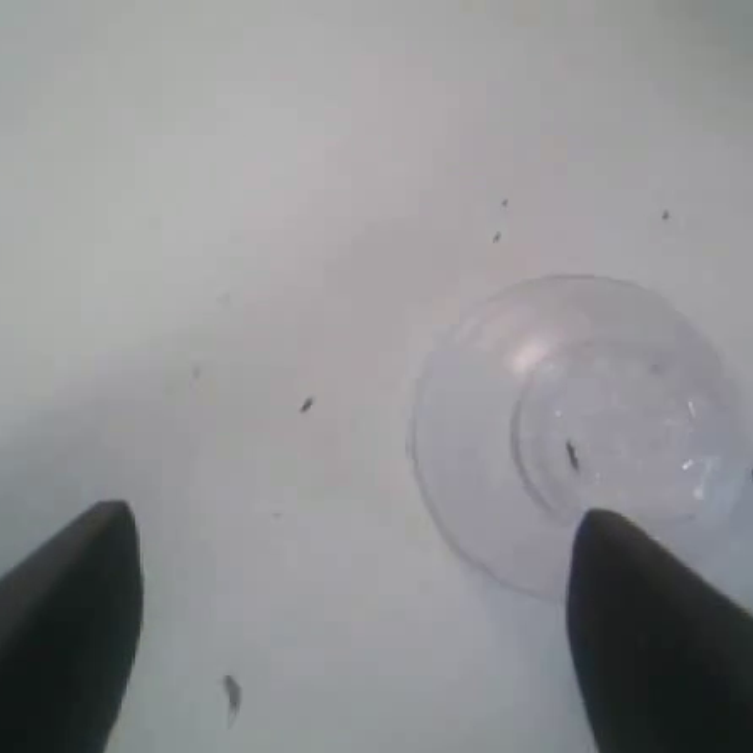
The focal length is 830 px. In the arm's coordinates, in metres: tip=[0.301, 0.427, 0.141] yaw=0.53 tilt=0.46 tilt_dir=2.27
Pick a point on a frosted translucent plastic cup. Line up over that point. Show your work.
Frosted translucent plastic cup: pixel (574, 397)
Where the gripper would land: (381, 527)
Gap right in the picture ~ 0.055 m
Gap up in the picture ~ 0.038 m
Picture right, in the arm's axes = (cos(yaw), sin(yaw)) = (cos(0.53), sin(0.53)) = (0.863, 0.506)
Picture up, in the arm's axes = (-sin(yaw), cos(yaw)) = (-0.506, 0.863)
Move = gap right * picture right + gap up * picture up = 0.055 * (0.863, 0.506) + 0.038 * (-0.506, 0.863) = (0.028, 0.061) m
Target = tip + move = (0.301, 0.427) + (0.028, 0.061) = (0.329, 0.488) m
Distance to move = sqrt(0.028**2 + 0.061**2) = 0.067 m
Lined up before moving (within 0.02 m)? 0.067 >= 0.02, so no
